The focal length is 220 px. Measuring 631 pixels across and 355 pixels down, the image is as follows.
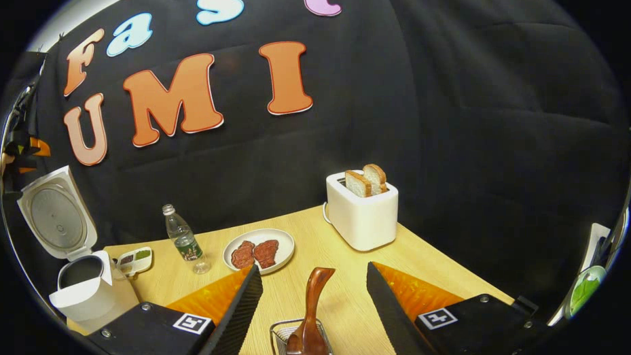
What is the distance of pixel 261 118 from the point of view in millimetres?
659

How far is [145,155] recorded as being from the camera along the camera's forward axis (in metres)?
0.573

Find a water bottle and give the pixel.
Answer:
(182, 242)

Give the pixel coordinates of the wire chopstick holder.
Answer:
(280, 350)

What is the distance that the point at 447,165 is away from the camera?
72.7cm

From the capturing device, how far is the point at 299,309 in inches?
13.42

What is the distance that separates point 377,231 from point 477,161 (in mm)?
498

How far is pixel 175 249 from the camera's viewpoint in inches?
22.38

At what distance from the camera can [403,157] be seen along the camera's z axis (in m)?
0.842

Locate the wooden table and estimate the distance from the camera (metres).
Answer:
(471, 275), 0.317 metres

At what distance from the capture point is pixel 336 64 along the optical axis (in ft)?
2.179

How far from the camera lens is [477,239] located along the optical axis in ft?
2.072

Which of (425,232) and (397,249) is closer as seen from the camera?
(397,249)

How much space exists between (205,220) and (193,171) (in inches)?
8.34

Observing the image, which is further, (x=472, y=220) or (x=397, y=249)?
(x=472, y=220)

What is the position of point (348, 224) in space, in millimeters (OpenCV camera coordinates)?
(76, 124, 486)

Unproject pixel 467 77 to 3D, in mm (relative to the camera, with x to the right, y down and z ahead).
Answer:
(541, -392, 542)

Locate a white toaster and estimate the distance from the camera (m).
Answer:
(362, 221), 0.443 m

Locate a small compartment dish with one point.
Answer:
[134, 260]

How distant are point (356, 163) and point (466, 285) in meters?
0.604

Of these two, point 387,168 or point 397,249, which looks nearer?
point 397,249

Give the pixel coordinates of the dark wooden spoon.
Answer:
(311, 302)

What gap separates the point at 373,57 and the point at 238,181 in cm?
72.2
